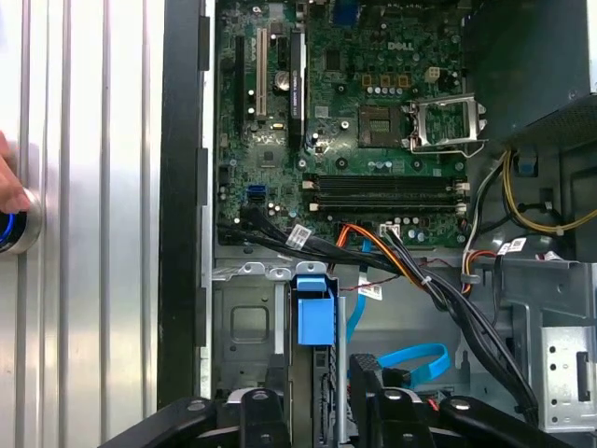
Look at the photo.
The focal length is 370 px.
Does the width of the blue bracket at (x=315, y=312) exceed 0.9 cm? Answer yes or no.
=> Yes.
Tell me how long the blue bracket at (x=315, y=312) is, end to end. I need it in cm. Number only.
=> 4.0
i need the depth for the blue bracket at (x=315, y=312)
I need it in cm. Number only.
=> 21.3
